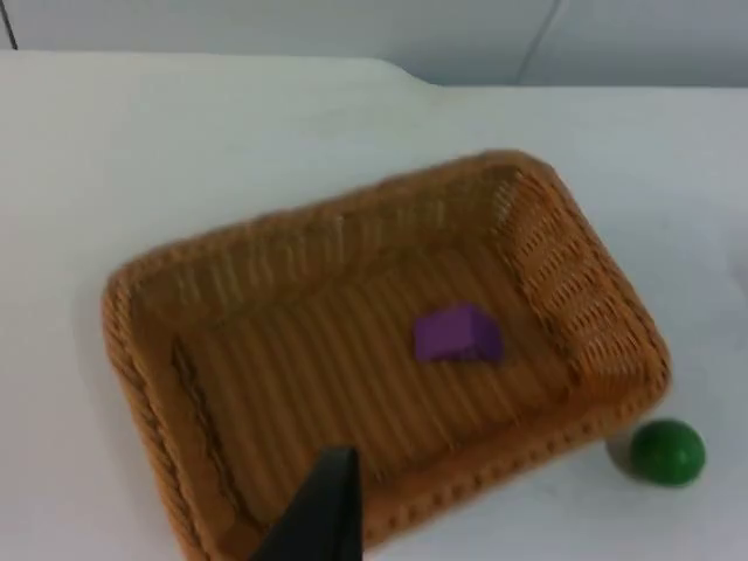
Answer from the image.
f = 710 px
> How wide should I open the fingers to get around the block? (in metres) Return JSON.
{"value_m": 0.035}
> Depth of the basket weave from the viewer? (in metres) Return JSON.
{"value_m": 0.466}
> Measure the basket weave seen at 261,345 to the block seen at 452,333, straight line. (in metres) Return JSON.
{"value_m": 0.125}
> Please tell me how long the block is. (in metres) Return JSON.
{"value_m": 0.059}
> Depth estimate for the block, please. (in metres) Return JSON.
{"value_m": 0.464}
